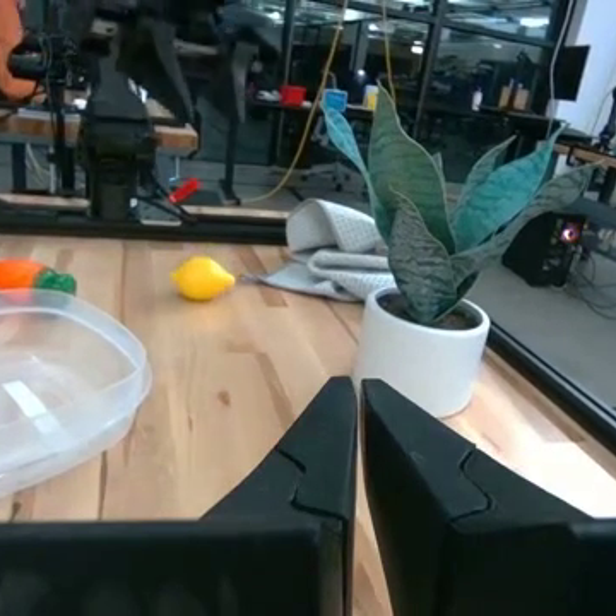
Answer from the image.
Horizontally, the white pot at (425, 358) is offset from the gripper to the right.
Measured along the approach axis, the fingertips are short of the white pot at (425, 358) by 27.8 cm.
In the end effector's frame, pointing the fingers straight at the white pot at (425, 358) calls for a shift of 6.9 cm to the right and 12.7 cm down.
